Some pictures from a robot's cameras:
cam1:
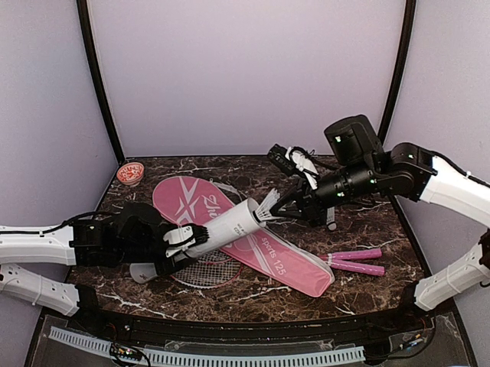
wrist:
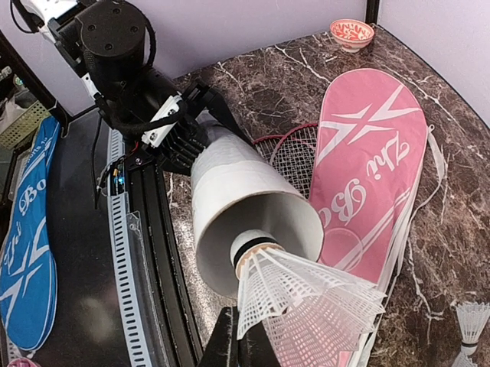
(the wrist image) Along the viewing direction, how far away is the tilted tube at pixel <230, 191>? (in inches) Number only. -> 4.8
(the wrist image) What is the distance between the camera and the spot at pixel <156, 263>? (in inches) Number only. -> 16.1
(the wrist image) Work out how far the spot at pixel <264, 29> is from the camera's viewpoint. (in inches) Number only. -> 25.3
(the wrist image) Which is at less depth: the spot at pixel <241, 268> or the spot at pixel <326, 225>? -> spot at pixel <241, 268>
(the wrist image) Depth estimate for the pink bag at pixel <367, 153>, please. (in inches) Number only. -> 16.3
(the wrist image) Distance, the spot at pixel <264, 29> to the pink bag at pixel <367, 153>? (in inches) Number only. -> 18.3
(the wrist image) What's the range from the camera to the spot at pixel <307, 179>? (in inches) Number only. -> 16.8
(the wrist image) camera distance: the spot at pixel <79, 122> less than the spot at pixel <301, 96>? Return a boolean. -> false
